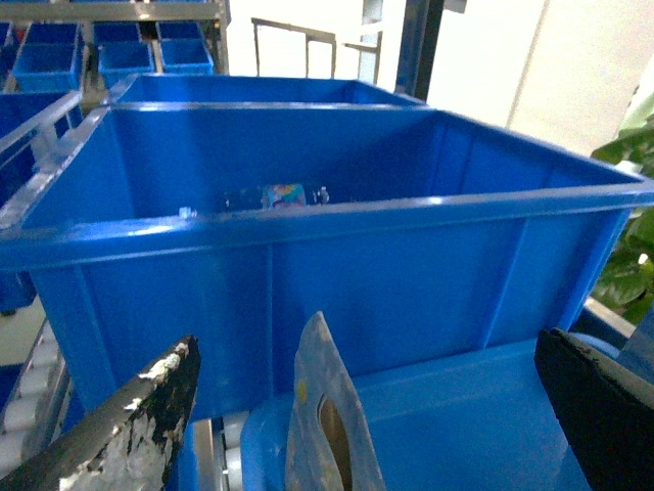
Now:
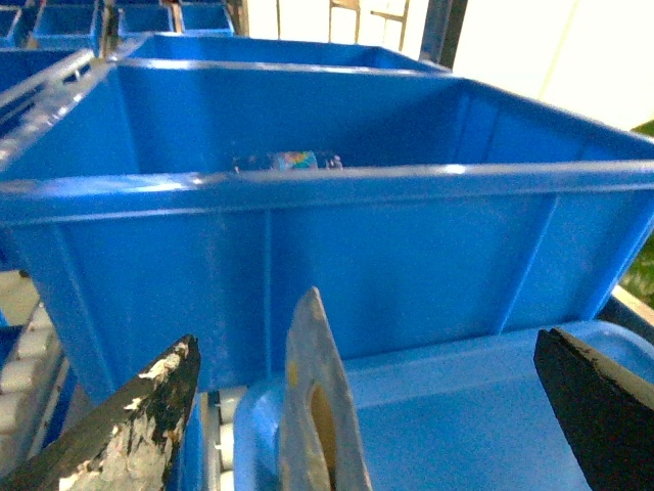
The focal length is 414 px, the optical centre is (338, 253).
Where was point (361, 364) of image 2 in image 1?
[356, 384]
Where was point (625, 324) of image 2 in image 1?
[601, 336]
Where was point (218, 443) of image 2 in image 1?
[224, 468]
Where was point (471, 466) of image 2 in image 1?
[465, 476]
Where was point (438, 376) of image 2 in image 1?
[430, 392]
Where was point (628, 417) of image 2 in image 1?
on the gripper
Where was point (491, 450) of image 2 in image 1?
[482, 460]
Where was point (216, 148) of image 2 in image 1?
[206, 183]
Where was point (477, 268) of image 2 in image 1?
[460, 289]
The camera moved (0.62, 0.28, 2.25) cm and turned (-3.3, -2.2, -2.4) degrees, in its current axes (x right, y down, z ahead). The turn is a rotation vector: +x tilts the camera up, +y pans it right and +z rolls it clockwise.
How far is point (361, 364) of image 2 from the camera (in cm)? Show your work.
Same point in image 1: (356, 384)
Lens distortion: small
Corrected for the turn = (356, 384) rotated by (3.3, 2.2, 2.4) degrees = (367, 359)
Parallax in x = 367 - 361 = 6 px, too small to triangulate
Depth ~ 30.9 cm
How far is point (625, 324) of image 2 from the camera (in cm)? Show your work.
Same point in image 1: (601, 336)
Lens distortion: small
Corrected for the turn = (601, 336) rotated by (3.3, 2.2, 2.4) degrees = (618, 325)
Parallax in x = 618 - 625 = -7 px, too small to triangulate
Depth ~ 38.2 cm
